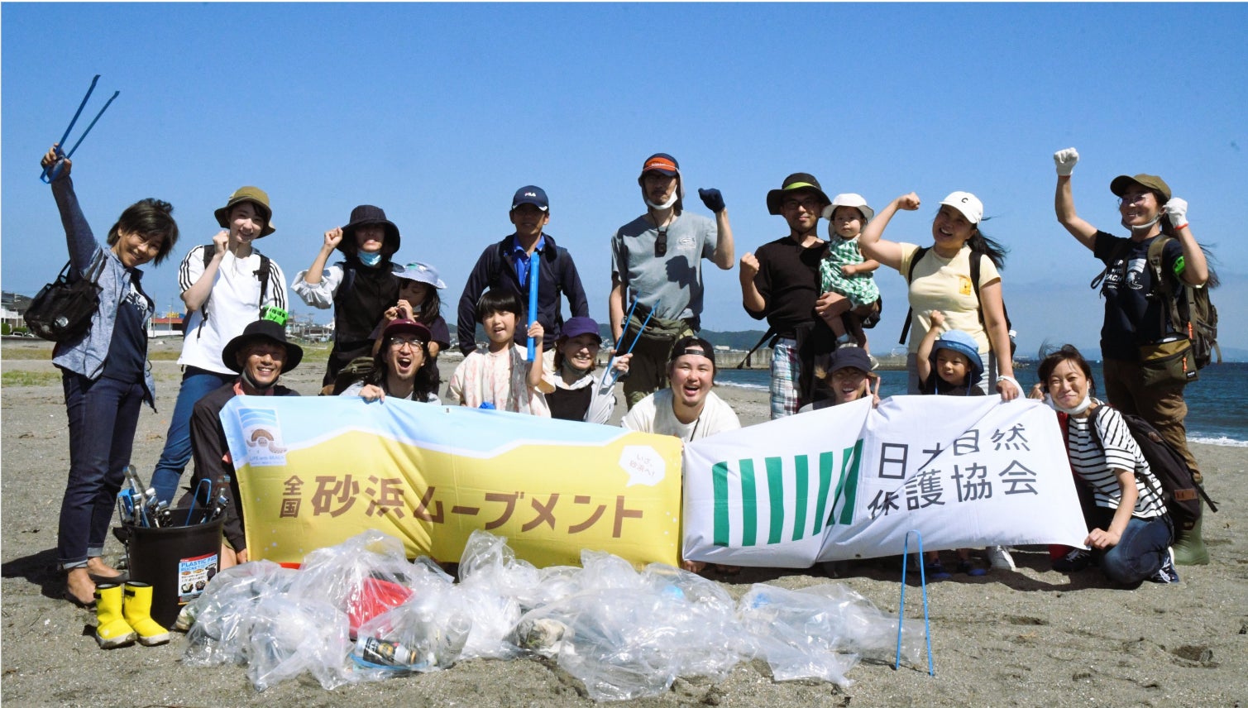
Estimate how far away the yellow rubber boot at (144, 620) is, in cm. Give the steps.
Edge pixels: (131, 581), (155, 645)
True size ~ 31.3 cm
Size in pixels = sqrt((155 - 131)**2 + (645 - 581)**2) = 68 px
Focal length ~ 860 px
Depth = focal length * true size / size in pixels = 860 * 31.3 / 68 = 395.9 cm
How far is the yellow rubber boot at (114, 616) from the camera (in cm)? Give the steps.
Edge pixels: (102, 584), (118, 647)
True size ~ 29.4 cm
Size in pixels = sqrt((118 - 102)**2 + (647 - 584)**2) = 65 px
Depth = focal length * true size / size in pixels = 860 * 29.4 / 65 = 389.0 cm
